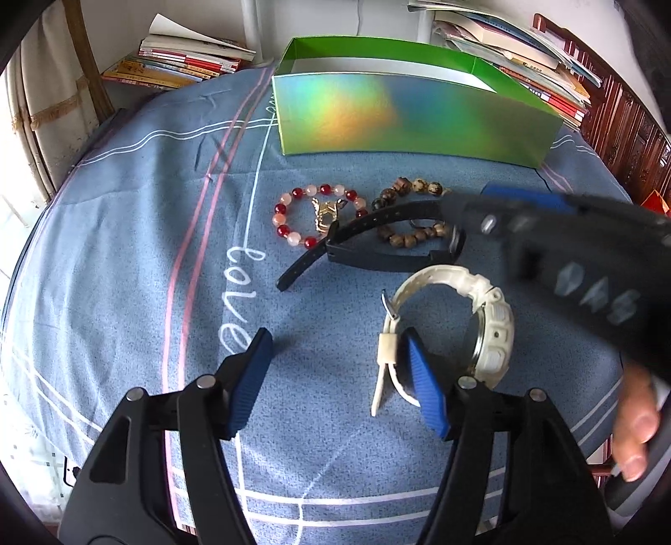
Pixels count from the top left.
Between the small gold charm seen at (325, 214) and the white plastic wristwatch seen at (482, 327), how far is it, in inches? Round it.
Approximately 4 in.
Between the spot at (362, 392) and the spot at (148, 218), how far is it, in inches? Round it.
Approximately 8 in.
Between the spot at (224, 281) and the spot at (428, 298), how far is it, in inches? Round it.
Approximately 5 in.
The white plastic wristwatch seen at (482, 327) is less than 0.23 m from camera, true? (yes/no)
yes
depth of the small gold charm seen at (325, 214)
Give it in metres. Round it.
It's 0.15 m away.
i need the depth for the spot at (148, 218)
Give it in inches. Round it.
Its depth is about 7 in.
